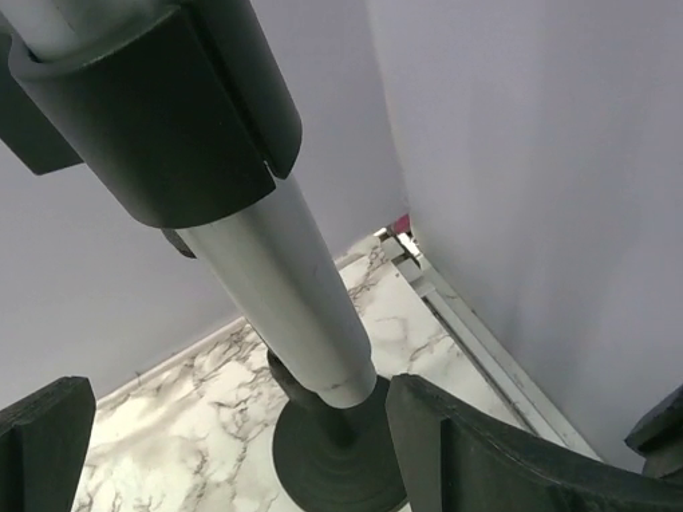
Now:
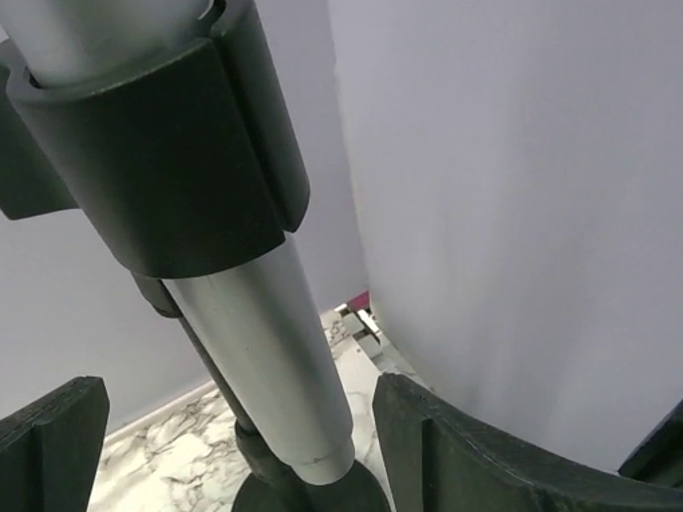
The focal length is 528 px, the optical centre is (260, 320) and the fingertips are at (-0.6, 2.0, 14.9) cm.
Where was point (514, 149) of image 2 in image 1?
[537, 63]
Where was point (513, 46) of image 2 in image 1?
out of view
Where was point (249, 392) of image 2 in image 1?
[267, 326]
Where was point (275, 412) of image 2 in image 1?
[293, 343]
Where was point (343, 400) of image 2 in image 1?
[360, 329]
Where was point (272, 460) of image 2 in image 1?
[299, 387]
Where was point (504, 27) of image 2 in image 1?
out of view
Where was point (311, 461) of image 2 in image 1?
[331, 387]
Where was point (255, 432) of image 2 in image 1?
[280, 361]
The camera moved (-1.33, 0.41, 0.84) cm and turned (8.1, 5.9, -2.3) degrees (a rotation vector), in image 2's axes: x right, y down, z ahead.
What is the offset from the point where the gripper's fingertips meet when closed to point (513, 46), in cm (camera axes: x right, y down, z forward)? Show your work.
Match in image 1: out of view, so can't triangulate
Depth ≈ 19.5 cm
Right of the camera ≈ 9.5 cm
Down from the camera ≈ -10.3 cm
From the fingertips = (right, down, depth) - fingertips = (9.5, -10.3, 19.5) - (-0.6, 2.0, 14.9) = (10.1, -12.3, 4.6) cm
Between the fingers? no
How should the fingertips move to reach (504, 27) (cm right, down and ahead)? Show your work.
Match in image 1: out of view, so can't triangulate
Depth ≈ 19.4 cm
Right of the camera ≈ 9.1 cm
Down from the camera ≈ -10.9 cm
From the fingertips = (right, down, depth) - fingertips = (9.1, -10.9, 19.4) - (-0.6, 2.0, 14.9) = (9.7, -12.9, 4.5) cm
Between the fingers? no
